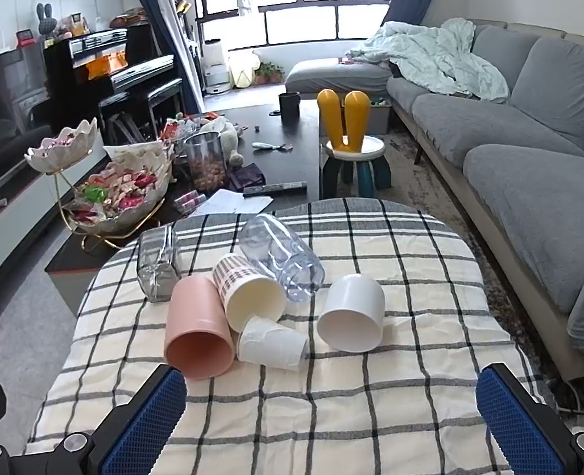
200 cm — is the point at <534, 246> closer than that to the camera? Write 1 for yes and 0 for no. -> 1
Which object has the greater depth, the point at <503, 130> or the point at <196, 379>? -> point at <503, 130>
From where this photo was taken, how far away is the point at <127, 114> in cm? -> 230.6
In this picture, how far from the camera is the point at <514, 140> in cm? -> 107.0
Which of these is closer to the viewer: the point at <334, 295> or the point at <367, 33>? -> point at <334, 295>
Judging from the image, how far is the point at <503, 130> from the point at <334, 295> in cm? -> 116.4
